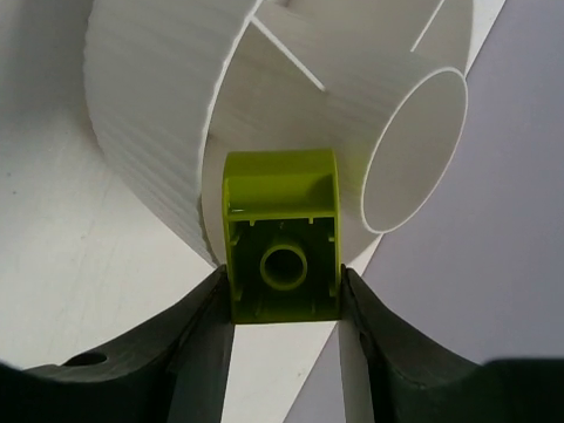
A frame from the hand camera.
depth of point [267, 363]
In inches, please. 17.1 inches
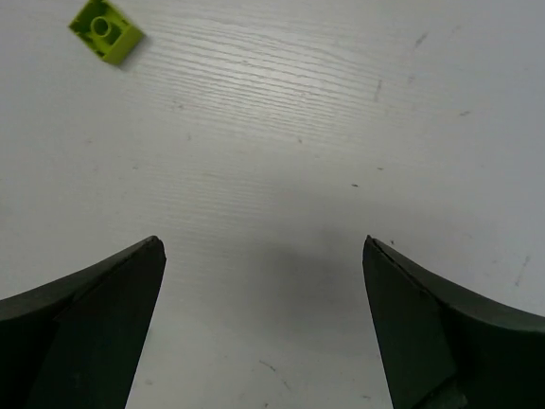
depth of point [485, 133]
In inches, please. 10.2 inches
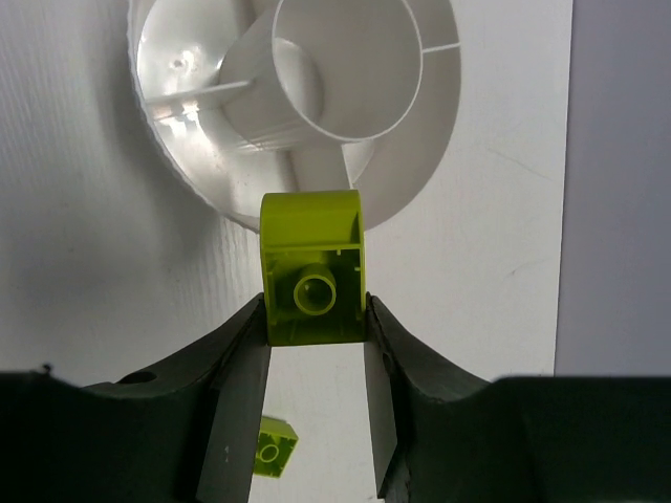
depth of point [606, 288]
In inches, please. 14.9 inches
